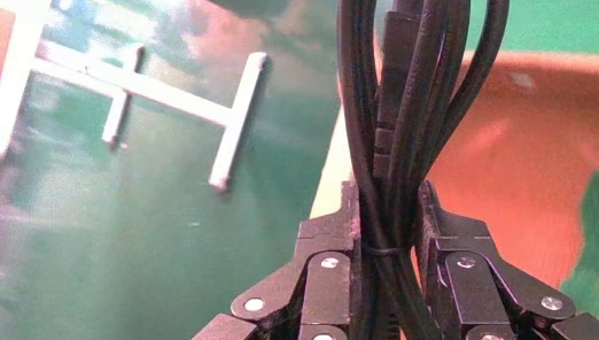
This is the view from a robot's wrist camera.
farther from camera: the spot at (x=551, y=167) or the spot at (x=554, y=302)? -> the spot at (x=551, y=167)
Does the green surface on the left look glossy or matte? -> It looks glossy, with pale reflections on it.
Which of the spot at (x=519, y=288) and the spot at (x=502, y=95) is at the front, depth-wise? -> the spot at (x=519, y=288)
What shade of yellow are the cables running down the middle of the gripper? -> They're black, not yellow.
Would the spot located at (x=550, y=144) be farther from the viewpoint than the spot at (x=481, y=256)? -> yes
Is the spot at (x=574, y=44) more than 50 centimeters from where the picture was taken? -> no
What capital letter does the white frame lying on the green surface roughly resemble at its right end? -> Its right end looks like a letter T turned on its side.
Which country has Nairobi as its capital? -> Kenya
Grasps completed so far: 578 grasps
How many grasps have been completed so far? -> So far, 578 grasps have been completed.
